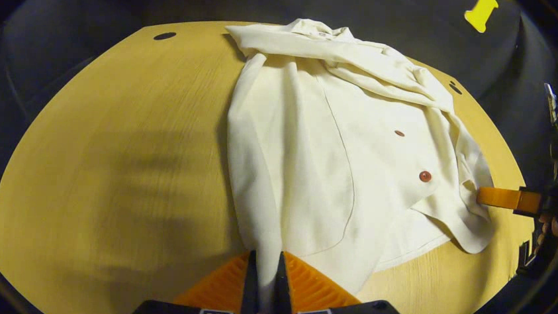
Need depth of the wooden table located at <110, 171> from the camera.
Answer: 15.7 cm
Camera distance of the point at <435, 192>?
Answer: 19.1 cm
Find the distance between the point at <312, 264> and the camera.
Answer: 13.5 cm
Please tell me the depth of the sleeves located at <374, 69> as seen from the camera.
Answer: 27.1 cm
